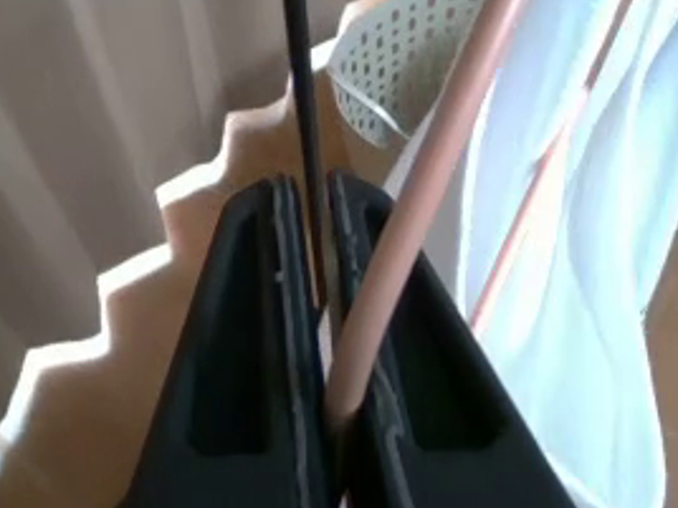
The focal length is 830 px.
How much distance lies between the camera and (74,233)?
1182 millimetres

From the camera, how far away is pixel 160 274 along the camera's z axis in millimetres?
1429

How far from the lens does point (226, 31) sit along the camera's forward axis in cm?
123.6

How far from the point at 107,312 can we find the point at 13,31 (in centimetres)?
58.5

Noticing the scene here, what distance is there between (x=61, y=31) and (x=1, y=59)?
0.09 metres

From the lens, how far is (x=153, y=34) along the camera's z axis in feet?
3.62

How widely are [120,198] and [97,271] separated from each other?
0.13 metres

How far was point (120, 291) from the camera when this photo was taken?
137.3cm

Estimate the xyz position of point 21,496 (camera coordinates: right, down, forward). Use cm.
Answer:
(-48.5, 37.0, 120.9)

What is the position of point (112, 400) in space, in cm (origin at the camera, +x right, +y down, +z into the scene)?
(-36.8, 23.6, 129.8)

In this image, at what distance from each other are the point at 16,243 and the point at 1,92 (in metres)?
0.24

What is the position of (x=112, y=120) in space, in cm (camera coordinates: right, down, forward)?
(-32.1, -19.1, 112.8)

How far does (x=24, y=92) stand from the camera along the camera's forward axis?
0.97 m

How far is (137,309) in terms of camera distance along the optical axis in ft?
4.57

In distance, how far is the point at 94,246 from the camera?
1.24 meters

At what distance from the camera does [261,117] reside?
142.5cm
